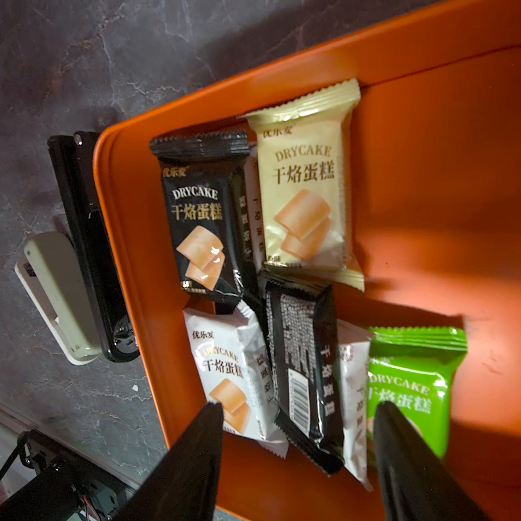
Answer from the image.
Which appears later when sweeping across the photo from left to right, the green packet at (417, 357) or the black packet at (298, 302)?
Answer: The green packet
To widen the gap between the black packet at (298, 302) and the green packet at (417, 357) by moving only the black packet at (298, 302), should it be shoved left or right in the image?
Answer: Left
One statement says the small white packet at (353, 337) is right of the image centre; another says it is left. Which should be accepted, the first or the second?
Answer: The first
